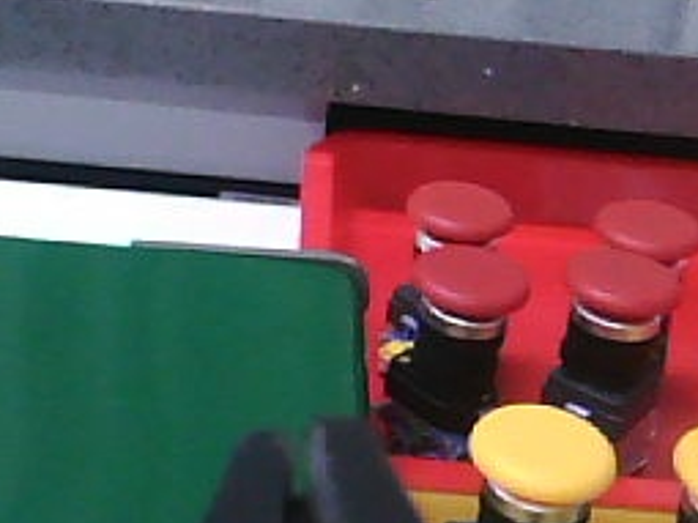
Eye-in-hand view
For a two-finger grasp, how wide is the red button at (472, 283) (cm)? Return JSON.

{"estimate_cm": 3}

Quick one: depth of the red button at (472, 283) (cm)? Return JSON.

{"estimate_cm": 42}

